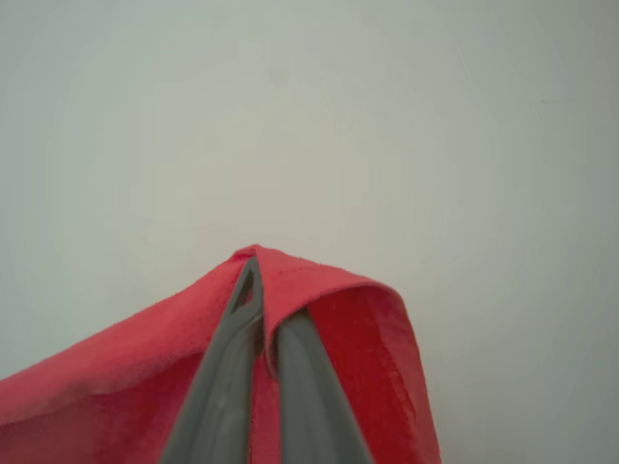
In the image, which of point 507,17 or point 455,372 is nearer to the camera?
point 507,17

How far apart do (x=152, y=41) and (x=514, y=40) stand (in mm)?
430

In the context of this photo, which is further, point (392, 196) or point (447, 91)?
point (392, 196)

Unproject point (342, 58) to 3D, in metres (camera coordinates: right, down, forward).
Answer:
(0.036, -0.198, 0.380)

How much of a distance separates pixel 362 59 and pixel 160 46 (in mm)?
271

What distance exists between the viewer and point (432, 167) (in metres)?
0.370

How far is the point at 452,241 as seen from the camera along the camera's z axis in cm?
37.1

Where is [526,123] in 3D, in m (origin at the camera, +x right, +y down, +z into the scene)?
(0.229, -0.115, 0.359)

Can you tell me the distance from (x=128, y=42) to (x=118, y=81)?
5.5cm

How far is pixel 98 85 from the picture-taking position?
454mm

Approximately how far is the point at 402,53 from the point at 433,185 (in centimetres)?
14.5

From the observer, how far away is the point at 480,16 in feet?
1.091

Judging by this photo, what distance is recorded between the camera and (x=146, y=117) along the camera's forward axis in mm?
472

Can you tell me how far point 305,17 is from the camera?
376 mm

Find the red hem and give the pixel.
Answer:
(318,283)

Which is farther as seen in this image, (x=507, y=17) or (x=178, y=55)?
(x=178, y=55)

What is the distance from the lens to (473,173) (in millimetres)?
361

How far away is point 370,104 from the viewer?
1.249ft
